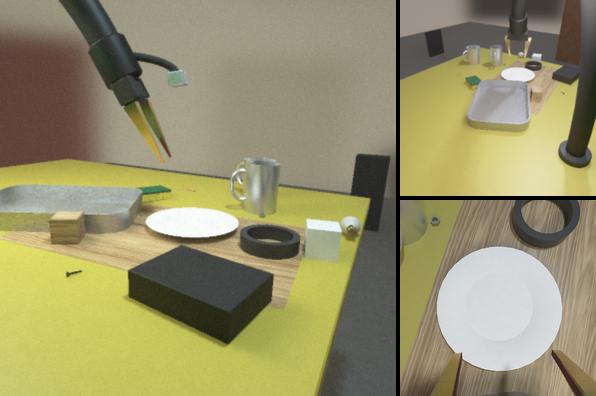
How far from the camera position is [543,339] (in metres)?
0.24

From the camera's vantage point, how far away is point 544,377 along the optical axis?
0.25 metres

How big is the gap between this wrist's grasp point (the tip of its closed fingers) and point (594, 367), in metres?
0.19

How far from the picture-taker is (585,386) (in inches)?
3.65

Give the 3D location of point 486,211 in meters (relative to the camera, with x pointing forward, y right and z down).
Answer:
(0.286, -0.019, -0.143)

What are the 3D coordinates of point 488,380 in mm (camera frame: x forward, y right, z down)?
(241, -14, 115)

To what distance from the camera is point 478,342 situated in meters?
0.24

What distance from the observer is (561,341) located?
10.08 inches

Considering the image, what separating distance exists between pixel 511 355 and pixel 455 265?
0.494 ft

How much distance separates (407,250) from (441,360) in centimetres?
17.8

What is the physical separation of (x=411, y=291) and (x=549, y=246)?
0.22 m

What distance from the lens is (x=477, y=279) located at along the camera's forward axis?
0.26m

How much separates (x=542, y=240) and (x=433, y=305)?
7.32 inches

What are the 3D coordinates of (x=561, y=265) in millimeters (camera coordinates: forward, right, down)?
(276, 97, -50)

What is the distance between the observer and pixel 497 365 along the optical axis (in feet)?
0.76

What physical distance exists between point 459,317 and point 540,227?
0.630 feet

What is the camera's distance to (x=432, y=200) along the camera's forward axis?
285mm

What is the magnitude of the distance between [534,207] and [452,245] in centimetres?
14.9

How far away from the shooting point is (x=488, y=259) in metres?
0.26
